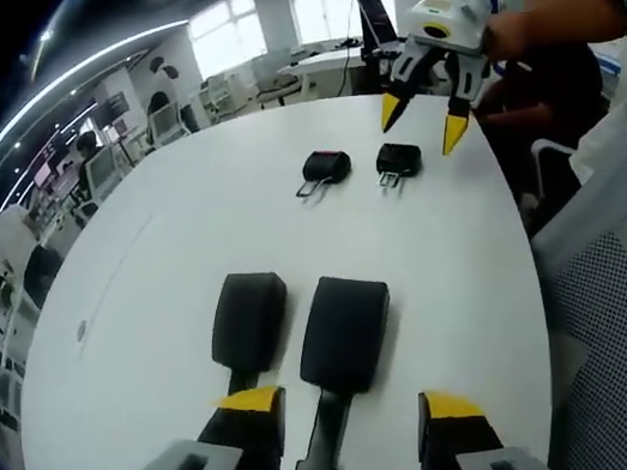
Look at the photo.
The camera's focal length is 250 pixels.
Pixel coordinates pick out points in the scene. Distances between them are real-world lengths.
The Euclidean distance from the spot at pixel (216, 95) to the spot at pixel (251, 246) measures 3976 millimetres.
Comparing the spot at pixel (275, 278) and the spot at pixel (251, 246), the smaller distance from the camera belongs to the spot at pixel (275, 278).
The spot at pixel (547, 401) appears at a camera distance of 87 millimetres.
